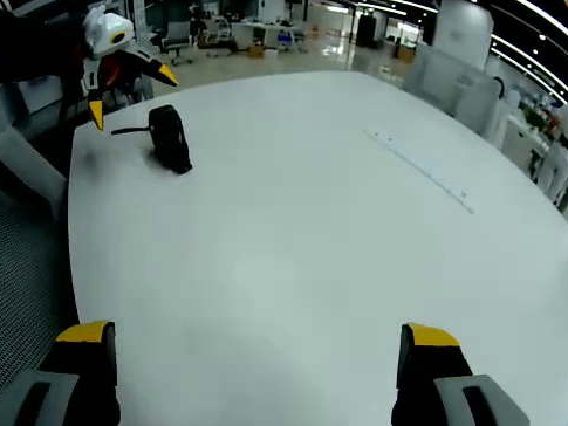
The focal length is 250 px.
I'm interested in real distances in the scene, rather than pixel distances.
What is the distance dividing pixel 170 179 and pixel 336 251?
247mm

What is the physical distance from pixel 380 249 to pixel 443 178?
0.261 m

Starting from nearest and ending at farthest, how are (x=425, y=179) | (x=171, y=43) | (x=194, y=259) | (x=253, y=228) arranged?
1. (x=194, y=259)
2. (x=253, y=228)
3. (x=425, y=179)
4. (x=171, y=43)

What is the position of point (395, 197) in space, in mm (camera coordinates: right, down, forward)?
(172, -23, 356)

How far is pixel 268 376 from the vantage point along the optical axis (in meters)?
0.181

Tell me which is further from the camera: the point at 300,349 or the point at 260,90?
the point at 260,90

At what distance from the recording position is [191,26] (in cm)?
370.9

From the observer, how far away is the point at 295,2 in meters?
4.128

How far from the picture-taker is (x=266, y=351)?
19.6 centimetres

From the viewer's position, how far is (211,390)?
164 mm

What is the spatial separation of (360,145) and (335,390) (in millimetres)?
403

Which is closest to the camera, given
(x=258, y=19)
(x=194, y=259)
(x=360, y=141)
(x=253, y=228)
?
(x=194, y=259)

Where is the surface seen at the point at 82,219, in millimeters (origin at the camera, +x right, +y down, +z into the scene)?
(-275, 12, 260)

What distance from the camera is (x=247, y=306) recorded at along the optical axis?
0.224 m

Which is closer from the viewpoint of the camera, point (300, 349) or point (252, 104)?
point (300, 349)

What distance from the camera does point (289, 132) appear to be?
0.448 meters

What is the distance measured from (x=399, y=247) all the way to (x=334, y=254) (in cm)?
9.3

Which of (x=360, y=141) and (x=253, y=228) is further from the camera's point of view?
(x=360, y=141)

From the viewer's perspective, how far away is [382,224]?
31.6cm

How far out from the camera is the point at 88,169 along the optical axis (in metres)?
0.333

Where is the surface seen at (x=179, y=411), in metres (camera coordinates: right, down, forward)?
(-0.080, 0.168, 0.144)

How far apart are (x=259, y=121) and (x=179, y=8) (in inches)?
211.46

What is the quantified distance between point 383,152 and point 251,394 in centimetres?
43.9
